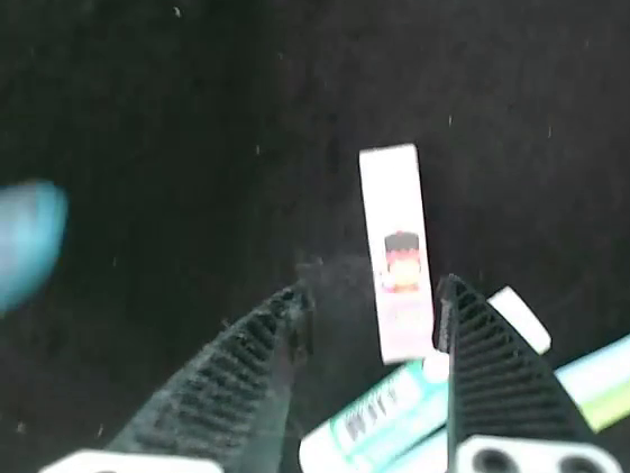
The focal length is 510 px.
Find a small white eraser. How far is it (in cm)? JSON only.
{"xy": [390, 169], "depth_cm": 14.7}
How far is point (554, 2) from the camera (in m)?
0.153
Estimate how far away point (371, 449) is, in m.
0.161
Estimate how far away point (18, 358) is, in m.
0.172
